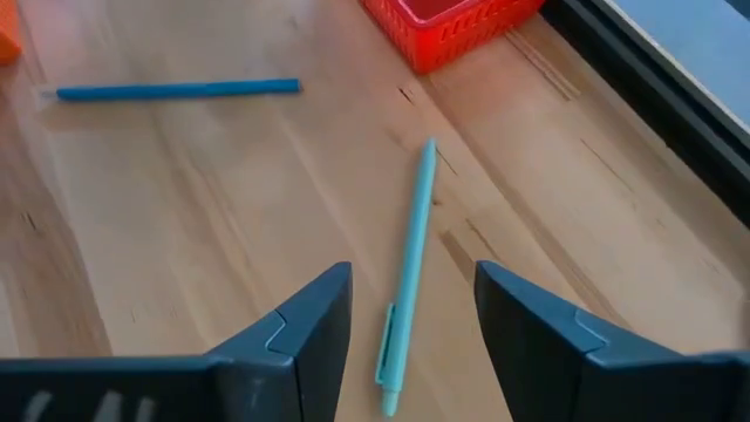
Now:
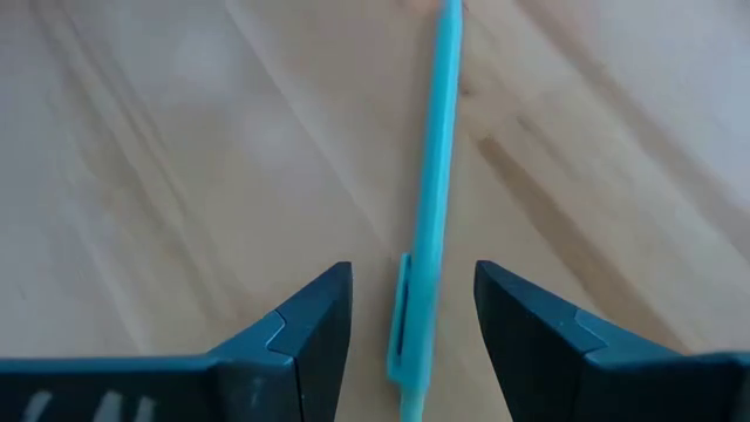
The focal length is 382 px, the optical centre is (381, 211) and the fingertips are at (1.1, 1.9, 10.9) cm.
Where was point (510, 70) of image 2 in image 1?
[463, 191]
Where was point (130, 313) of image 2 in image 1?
[207, 335]
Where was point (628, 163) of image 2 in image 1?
[533, 256]
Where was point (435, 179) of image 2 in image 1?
[412, 257]
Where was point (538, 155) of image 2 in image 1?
[479, 246]
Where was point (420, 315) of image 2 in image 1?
[399, 337]
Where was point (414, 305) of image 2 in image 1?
[396, 330]
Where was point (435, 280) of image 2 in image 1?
[408, 323]
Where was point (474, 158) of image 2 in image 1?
[437, 245]
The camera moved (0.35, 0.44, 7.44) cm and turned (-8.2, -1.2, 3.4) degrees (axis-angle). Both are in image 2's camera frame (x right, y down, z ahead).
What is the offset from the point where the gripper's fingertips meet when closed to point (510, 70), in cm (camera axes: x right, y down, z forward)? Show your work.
Same point in image 1: (463, 191)
Lens distortion: small
Without the rotation = (463, 191) rotated by (8.2, 1.2, -3.4) degrees = (470, 130)
Parallax in y = 130 - 70 = 60 px
Pixels from centre = 130 - 211 = -81 px
Depth = (focal length · move down - pixels from centre · move ahead) / parallax = (382 · 0.44 - (-81) · 7.44) / 60 = (168.08 - (-602.64)) / 60 = 770.72 / 60 = 12.8 cm
Right of the camera = (x - centre x) · depth / focal length = (510 - 381) · 12.8 / 382 = 4.3 cm
Down from the camera = (y - centre y) · depth / focal length = (70 - 211) · 12.8 / 382 = -4.7 cm
From the fingertips = (right, down, depth) - fingertips = (4.3, -4.7, 12.8) - (1.1, 1.9, 10.9) = (3.2, -6.6, 1.9) cm
Would closing now pinch that exact spot? no
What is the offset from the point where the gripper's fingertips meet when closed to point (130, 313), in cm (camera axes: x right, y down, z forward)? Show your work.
Same point in image 1: (207, 335)
Lens distortion: small
Without the rotation = (207, 335) rotated by (8.2, 1.2, -3.4) degrees = (228, 285)
Parallax in x = 228 - 130 = 98 px
Pixels from centre = 228 - 381 = -153 px
Depth = (focal length · move right - pixels from centre · move ahead) / parallax = (382 · 0.35 - (-153) · 7.44) / 98 = (133.7 - (-1138.32)) / 98 = 1272.02 / 98 = 13.0 cm
Right of the camera ≈ -8.7 cm
Down from the camera ≈ 3.5 cm
From the fingertips = (right, down, depth) - fingertips = (-8.7, 3.5, 13.0) - (1.1, 1.9, 10.9) = (-9.8, 1.6, 2.1) cm
Would closing now pinch that exact spot? no
